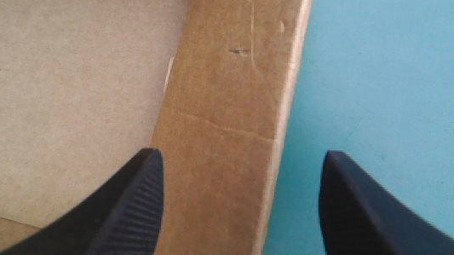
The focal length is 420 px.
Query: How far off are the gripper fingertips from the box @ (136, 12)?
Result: I estimate 0.173 metres.
